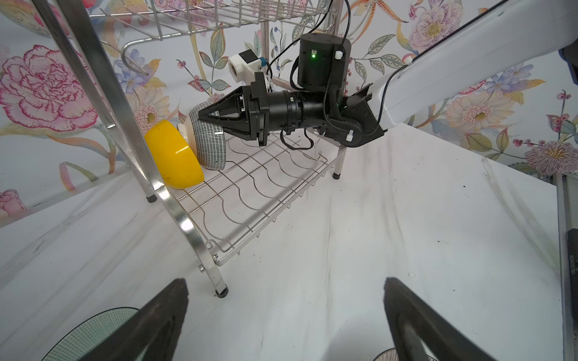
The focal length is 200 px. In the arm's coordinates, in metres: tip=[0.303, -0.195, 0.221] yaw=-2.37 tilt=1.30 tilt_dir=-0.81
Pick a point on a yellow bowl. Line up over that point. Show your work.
Yellow bowl: at (174, 159)
Spot straight below the gripper: below the image
Offset right in the image ≈ -0.153 m
Offset up in the image ≈ 0.194 m
Image right, in the arm's axes = (cos(yaw), sin(yaw)) = (cos(-2.37), sin(-2.37)) = (-0.717, -0.697)
Image up, in the arm's axes = (-sin(yaw), cos(yaw)) = (0.697, -0.717)
Move = offset right × image right + offset up × image up = -0.153 × (-0.717, -0.697) + 0.194 × (0.697, -0.717) = (0.245, -0.032) m
Target = tip + move = (0.303, -0.195) + (0.245, -0.032) = (0.548, -0.227) m
Length of the move = √(0.245² + (-0.032)²) = 0.247 m
Lined up already (within 0.02 m)? 0.247 ≥ 0.02, so no
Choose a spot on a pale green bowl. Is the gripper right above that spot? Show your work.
Pale green bowl: at (91, 331)
Spot straight below the gripper: below the image
Offset right in the image ≈ -0.199 m
Offset up in the image ≈ 0.022 m
Image right, in the arm's axes = (cos(yaw), sin(yaw)) = (cos(-2.37), sin(-2.37)) = (-0.717, -0.697)
Image up, in the arm's axes = (-sin(yaw), cos(yaw)) = (0.697, -0.717)
Move = offset right × image right + offset up × image up = -0.199 × (-0.717, -0.697) + 0.022 × (0.697, -0.717) = (0.158, 0.123) m
Target = tip + move = (0.303, -0.195) + (0.158, 0.123) = (0.461, -0.072) m
Length of the move = √(0.158² + 0.123²) = 0.200 m
Lined up (within 0.02 m)? 0.200 ≥ 0.02, so no
